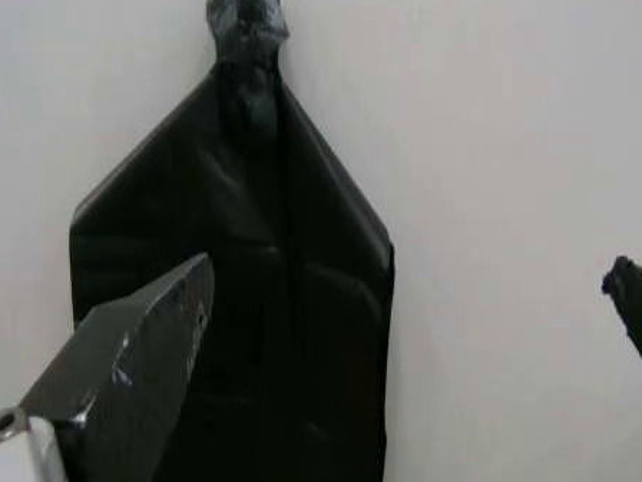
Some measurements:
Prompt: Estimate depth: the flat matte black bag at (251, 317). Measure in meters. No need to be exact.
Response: About 0.44 meters.

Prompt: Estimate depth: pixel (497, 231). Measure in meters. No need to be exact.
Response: About 0.42 meters.

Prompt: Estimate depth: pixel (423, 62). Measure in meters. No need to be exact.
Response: About 0.42 meters.

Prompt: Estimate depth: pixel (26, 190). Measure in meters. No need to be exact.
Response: About 0.49 meters.

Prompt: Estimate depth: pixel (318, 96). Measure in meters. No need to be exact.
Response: About 0.43 meters.

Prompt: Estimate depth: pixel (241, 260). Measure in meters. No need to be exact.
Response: About 0.44 meters.

